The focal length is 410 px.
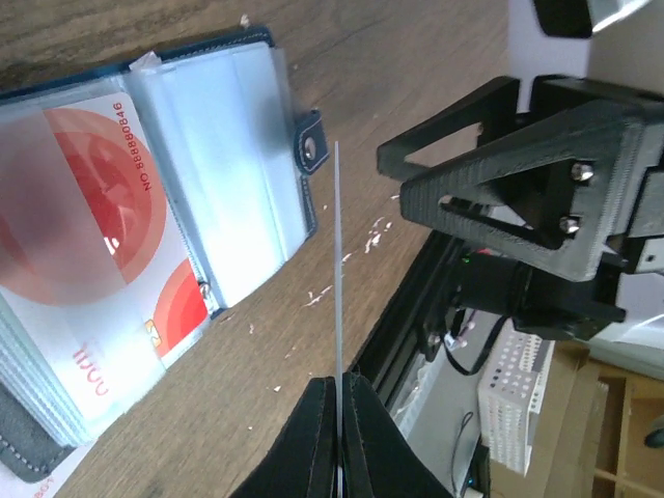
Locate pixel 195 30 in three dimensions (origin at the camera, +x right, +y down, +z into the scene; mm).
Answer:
(-53, -83, 150)

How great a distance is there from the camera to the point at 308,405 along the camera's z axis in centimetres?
7.6

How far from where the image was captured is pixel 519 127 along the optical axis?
20.1 cm

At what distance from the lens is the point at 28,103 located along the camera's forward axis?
0.325 ft

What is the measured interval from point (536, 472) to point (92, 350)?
135.28 inches

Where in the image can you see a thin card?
(338, 260)

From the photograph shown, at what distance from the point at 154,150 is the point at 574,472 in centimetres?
378.5

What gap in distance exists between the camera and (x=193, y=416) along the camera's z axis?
180mm

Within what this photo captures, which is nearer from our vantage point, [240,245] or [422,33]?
[240,245]

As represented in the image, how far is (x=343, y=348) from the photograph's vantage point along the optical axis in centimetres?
28.7

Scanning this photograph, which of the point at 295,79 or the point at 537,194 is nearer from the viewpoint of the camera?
the point at 537,194

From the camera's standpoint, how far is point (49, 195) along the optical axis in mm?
104

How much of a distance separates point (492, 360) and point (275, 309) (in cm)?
58.4

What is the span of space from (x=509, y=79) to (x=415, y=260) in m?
0.20

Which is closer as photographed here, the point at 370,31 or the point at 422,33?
the point at 370,31

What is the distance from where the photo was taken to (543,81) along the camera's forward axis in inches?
7.28

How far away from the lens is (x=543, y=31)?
0.588 feet

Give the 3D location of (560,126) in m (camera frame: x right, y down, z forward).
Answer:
(0.078, -0.044, 0.139)
